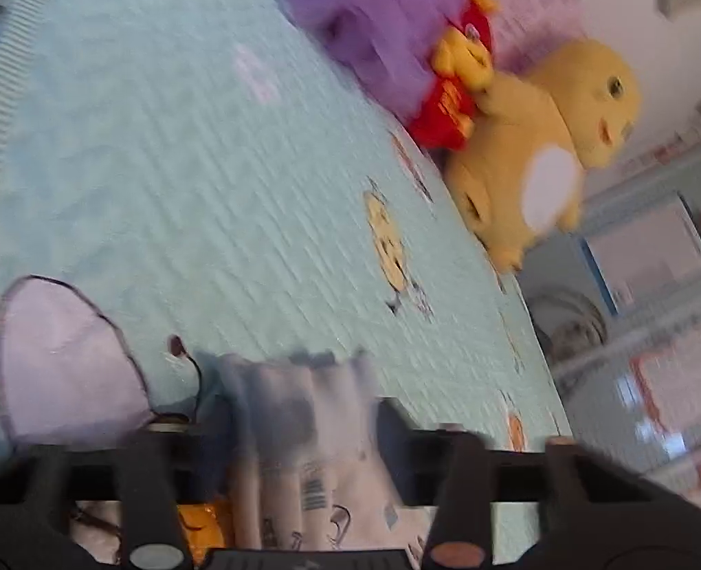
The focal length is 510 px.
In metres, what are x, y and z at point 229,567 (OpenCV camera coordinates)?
(-0.015, 0.037, 0.058)

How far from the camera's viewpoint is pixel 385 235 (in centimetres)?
43.4

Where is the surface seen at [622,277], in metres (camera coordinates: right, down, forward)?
(1.333, -0.036, 2.249)

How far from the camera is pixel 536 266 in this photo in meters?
2.46

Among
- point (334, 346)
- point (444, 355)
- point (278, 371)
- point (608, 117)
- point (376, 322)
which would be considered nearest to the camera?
point (278, 371)

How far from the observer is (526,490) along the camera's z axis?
0.297 ft

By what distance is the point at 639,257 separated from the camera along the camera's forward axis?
7.291 ft

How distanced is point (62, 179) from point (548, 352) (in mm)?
2480

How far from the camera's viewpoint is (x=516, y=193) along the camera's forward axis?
1.07 meters

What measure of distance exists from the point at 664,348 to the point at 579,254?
2.110ft

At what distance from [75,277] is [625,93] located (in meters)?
1.24

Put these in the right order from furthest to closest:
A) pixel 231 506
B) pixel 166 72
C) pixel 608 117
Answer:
1. pixel 608 117
2. pixel 166 72
3. pixel 231 506

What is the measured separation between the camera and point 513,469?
0.09m

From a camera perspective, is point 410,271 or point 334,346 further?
point 410,271

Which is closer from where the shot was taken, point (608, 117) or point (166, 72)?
point (166, 72)

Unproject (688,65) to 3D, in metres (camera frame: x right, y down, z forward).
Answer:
(1.318, -0.828, 1.513)

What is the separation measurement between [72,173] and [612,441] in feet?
8.20

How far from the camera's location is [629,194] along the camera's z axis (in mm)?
2293

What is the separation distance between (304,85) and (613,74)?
938 mm

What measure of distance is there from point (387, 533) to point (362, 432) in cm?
4.7

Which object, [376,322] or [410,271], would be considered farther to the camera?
[410,271]

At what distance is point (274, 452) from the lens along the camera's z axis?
0.15 m

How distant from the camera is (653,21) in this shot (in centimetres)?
125.9
